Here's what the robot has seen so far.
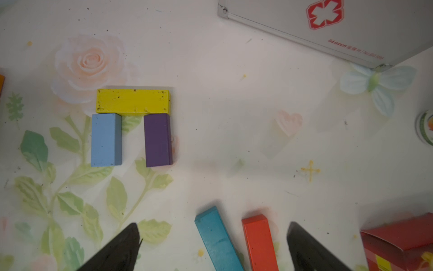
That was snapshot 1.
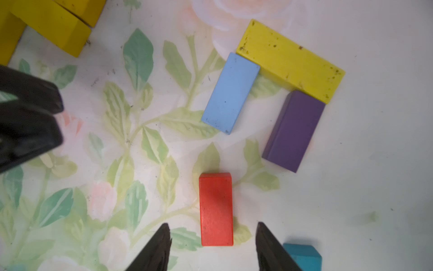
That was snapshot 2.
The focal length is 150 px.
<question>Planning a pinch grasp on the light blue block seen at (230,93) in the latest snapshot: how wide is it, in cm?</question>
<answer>2.8 centimetres</answer>
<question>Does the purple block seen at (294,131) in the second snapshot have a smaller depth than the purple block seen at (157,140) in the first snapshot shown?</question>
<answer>Yep</answer>
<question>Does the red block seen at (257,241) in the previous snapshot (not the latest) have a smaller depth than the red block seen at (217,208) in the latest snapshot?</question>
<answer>Nope</answer>
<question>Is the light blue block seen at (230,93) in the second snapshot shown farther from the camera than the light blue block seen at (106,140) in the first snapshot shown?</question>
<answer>Nope</answer>
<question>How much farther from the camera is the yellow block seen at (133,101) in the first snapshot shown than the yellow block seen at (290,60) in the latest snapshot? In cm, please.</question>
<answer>6.3 centimetres</answer>
